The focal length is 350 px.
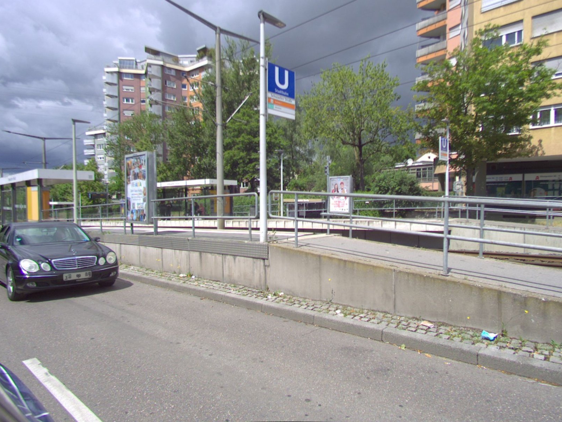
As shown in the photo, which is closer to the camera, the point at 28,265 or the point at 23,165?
the point at 28,265

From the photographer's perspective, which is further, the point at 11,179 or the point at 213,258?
the point at 11,179

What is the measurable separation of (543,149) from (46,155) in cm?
4319

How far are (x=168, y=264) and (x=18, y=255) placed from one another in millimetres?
2843

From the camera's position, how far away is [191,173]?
49113 millimetres

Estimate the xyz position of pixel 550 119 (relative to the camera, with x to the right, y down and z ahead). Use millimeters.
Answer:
(16612, -5490, 21137)

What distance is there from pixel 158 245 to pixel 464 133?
19739 mm

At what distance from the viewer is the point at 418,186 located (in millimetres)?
25650

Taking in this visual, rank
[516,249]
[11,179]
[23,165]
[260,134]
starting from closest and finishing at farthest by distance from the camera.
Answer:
[260,134]
[516,249]
[11,179]
[23,165]

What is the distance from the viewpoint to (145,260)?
358 inches

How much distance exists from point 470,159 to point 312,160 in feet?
135

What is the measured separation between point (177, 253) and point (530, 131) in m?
23.3

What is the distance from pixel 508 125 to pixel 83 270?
20.9m

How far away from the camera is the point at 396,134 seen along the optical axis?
96.5 ft

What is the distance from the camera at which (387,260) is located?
494 cm

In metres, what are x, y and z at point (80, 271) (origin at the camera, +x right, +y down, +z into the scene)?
(-4.05, 1.18, 7.20)

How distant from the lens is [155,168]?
9159mm

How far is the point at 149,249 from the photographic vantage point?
8.96m

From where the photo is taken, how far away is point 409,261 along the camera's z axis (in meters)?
4.85

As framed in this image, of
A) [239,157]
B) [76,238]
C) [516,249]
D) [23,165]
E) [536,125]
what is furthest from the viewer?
[239,157]

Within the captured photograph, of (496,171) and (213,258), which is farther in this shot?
(496,171)

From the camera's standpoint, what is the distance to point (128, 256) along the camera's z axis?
9762 mm

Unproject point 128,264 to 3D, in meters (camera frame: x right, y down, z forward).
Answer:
(-4.16, 1.43, 9.71)
